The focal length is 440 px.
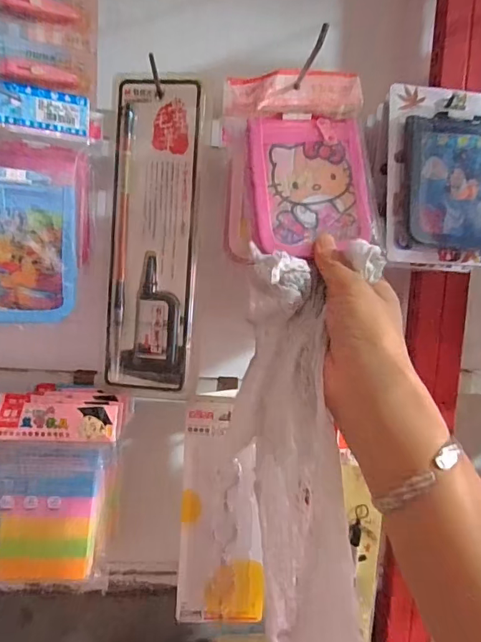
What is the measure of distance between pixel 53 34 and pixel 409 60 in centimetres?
42.0

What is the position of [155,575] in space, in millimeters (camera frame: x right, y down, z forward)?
(-116, 346, 601)

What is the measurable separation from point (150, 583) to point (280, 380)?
0.464 meters

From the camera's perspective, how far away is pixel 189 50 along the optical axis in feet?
1.883

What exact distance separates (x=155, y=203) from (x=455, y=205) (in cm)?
26.1

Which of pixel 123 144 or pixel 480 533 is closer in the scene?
pixel 480 533

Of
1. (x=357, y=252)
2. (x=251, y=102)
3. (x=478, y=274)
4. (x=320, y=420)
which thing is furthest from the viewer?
(x=478, y=274)

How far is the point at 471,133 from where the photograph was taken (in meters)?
0.366

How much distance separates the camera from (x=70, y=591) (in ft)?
1.953

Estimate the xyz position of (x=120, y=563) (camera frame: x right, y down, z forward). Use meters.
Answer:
(-0.161, 0.327, 0.595)

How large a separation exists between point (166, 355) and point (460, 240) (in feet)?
0.899

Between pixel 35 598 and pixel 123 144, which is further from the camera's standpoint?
pixel 35 598

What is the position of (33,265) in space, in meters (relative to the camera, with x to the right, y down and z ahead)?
(-0.161, -0.043, 0.345)

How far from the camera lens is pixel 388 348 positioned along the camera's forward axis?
0.841ft

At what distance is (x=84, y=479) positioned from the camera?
1.352 feet

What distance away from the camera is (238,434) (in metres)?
0.307

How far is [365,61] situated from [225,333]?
1.314ft

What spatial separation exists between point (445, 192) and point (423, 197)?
1.8 centimetres

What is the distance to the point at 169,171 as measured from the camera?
41.0cm

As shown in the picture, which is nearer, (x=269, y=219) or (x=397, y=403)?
(x=397, y=403)

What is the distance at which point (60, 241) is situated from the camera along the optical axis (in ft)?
1.150

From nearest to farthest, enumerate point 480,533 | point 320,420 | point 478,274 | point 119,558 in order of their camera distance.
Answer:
point 480,533 → point 320,420 → point 478,274 → point 119,558

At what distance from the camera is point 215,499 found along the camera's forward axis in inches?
17.73
